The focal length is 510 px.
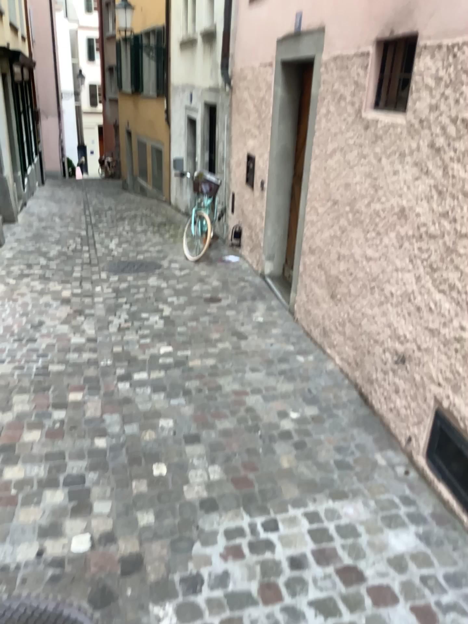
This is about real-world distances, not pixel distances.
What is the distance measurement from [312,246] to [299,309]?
0.60 metres

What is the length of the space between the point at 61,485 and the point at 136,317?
2.35 m

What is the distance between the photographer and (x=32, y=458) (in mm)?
2506

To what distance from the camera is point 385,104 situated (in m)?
3.02

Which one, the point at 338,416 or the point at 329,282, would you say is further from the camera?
the point at 329,282

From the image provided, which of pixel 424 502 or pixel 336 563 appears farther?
pixel 424 502

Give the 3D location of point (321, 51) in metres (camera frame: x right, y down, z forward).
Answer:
(0.65, -1.85, 3.73)

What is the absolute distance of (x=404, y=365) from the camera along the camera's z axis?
2529 millimetres

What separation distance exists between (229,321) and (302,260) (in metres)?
0.84

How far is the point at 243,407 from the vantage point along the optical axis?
10.1 ft

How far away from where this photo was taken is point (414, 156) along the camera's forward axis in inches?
96.3

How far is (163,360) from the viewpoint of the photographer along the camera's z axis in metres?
3.72

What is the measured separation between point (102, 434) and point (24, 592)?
3.25ft

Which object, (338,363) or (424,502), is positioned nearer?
(424,502)

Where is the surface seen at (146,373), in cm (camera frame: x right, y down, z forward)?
(-60, 46, 352)

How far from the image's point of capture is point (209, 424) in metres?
2.88

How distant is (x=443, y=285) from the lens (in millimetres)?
2320

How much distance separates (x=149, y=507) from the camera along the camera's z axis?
224cm

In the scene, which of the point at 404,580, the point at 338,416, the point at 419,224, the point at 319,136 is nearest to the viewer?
the point at 404,580

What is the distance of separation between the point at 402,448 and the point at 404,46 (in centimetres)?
215

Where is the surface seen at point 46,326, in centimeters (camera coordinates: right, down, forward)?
(-157, 18, 430)

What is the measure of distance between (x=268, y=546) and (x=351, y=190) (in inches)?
83.8

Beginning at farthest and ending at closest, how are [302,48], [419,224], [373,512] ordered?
[302,48]
[419,224]
[373,512]
